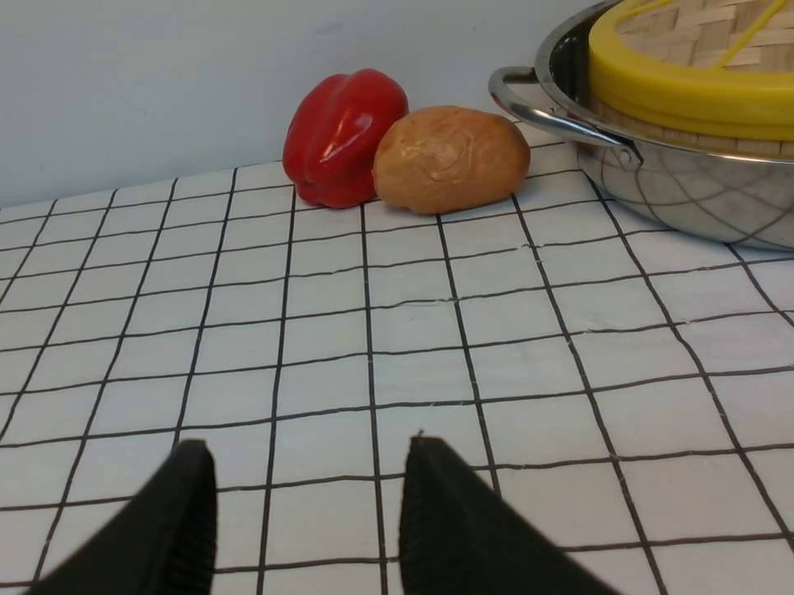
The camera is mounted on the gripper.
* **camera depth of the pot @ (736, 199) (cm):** 34.7
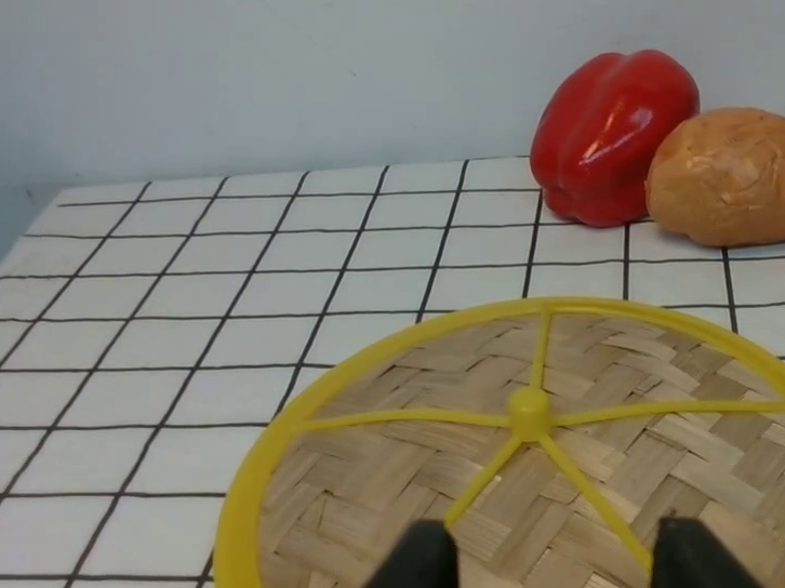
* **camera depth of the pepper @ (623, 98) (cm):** 45.5
